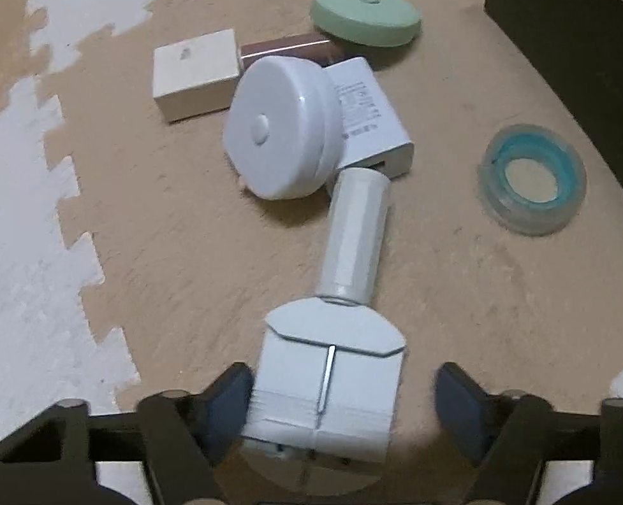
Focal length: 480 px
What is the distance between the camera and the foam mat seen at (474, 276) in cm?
17.2

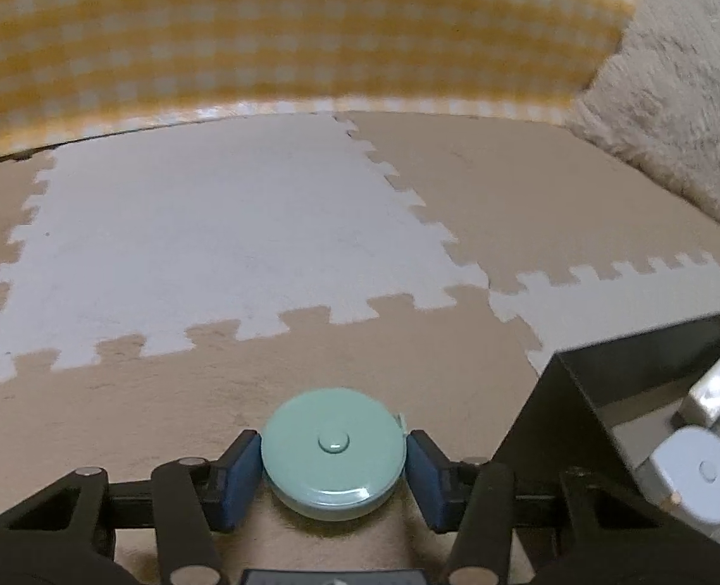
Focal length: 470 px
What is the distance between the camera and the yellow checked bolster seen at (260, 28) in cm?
38.1

